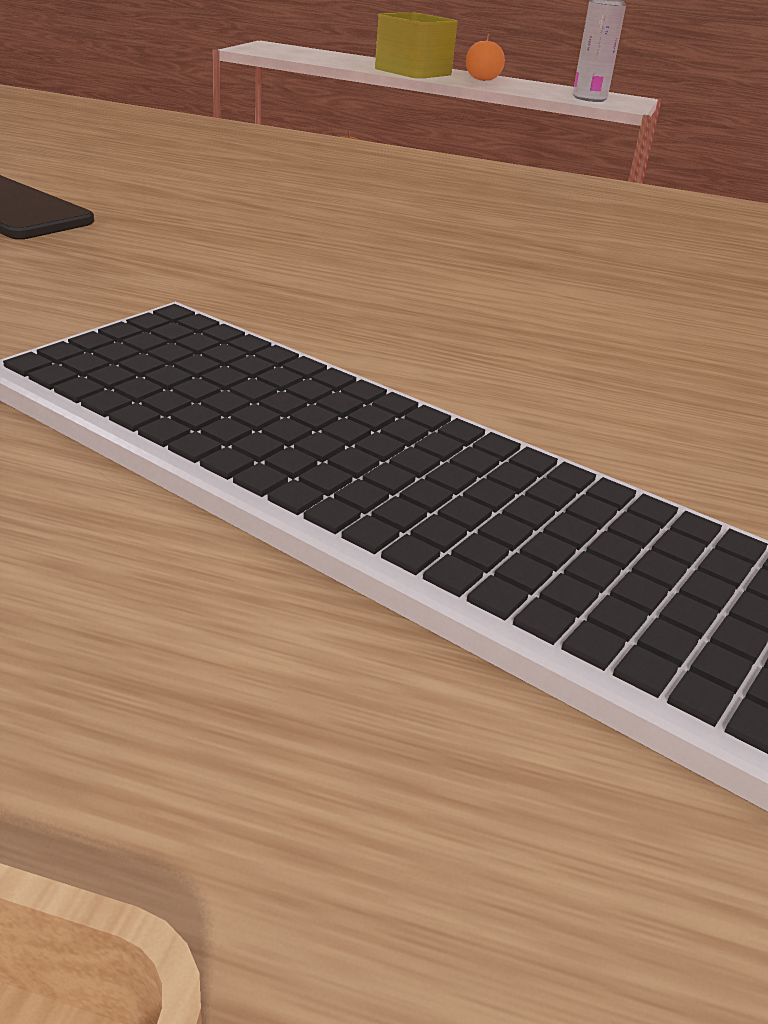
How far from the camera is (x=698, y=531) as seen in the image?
1.262 feet

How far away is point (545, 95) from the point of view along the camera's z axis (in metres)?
1.442

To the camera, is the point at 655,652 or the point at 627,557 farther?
the point at 627,557

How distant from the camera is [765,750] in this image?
0.948ft

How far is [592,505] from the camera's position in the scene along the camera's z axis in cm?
39.4

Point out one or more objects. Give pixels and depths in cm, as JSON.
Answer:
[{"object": "keyboard", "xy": [438, 524], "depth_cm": 37.3}]

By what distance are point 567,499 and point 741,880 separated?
0.561ft

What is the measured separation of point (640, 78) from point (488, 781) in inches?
117.92

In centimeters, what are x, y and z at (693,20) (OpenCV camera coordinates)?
(88.6, -140.7, 272.7)

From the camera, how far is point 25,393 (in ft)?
1.452

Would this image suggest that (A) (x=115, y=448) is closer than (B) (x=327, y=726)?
No

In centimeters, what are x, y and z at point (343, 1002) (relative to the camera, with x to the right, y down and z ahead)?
(-1.0, 11.8, 22.8)

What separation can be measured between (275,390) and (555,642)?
203mm

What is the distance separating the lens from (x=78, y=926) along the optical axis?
0.200m

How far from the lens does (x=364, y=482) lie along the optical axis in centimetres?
39.4

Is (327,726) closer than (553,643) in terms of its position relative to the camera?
Yes

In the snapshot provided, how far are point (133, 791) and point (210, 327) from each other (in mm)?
303

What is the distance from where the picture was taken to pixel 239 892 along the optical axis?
0.251 m
